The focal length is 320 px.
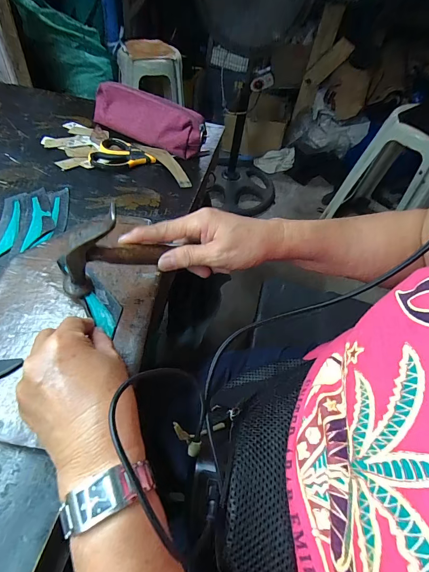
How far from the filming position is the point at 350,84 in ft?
4.862

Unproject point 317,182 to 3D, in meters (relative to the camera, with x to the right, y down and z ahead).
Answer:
(0.553, -0.572, 1.738)

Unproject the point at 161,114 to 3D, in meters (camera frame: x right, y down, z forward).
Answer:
(-0.088, -0.287, 0.504)

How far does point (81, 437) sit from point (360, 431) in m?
0.165

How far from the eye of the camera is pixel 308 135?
5.563ft

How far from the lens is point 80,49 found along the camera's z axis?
1.493 meters

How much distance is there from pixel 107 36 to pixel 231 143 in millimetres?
987

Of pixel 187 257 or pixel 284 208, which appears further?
pixel 284 208

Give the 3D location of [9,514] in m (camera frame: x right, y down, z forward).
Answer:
(-0.153, 0.168, 0.241)

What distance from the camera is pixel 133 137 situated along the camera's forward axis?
1.796 feet

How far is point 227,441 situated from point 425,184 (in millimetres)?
1219

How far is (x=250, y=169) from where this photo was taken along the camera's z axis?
1699 mm

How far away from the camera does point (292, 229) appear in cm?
31.8

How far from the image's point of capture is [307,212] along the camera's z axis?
1.635 m

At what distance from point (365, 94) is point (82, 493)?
6.066 ft

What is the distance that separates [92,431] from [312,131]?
6.036ft

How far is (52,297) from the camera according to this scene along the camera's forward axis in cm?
33.0

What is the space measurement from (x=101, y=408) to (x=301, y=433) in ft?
0.471

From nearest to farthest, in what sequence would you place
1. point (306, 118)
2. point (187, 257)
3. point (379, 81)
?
1. point (187, 257)
2. point (379, 81)
3. point (306, 118)

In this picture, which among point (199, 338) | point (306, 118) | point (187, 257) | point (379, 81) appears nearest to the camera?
point (187, 257)

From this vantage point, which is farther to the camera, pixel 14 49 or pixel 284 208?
pixel 284 208

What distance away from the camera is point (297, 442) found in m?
0.247

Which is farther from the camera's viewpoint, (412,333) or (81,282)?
(81,282)
